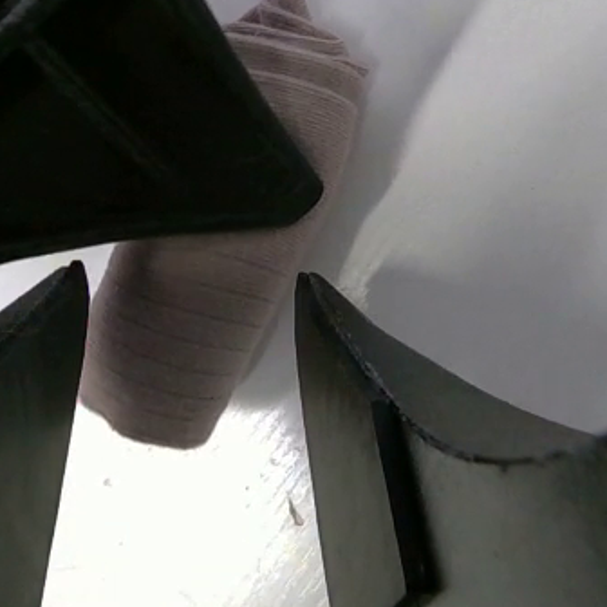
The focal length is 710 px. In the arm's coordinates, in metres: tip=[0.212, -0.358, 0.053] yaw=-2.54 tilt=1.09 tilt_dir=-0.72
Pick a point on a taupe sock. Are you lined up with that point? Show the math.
Taupe sock: at (186, 306)
Going straight down, the gripper lands at: (192, 285)
Gap right in the picture ≈ -0.002 m
Gap up in the picture ≈ -0.005 m
Picture right, in the arm's axes = (cos(yaw), sin(yaw)) = (cos(-2.54), sin(-2.54)) = (-0.824, -0.566)
Picture up, in the arm's axes = (-sin(yaw), cos(yaw)) = (0.566, -0.824)
Move = gap right × picture right + gap up × picture up = -0.002 × (-0.824, -0.566) + (-0.005) × (0.566, -0.824) = (-0.001, 0.005) m
Goal = tip + move = (0.212, -0.358) + (-0.001, 0.005) = (0.211, -0.353) m
Distance to move = √((-0.001)² + 0.005²) = 0.005 m
Lined up (within 0.02 m)? 0.005 < 0.02, so yes
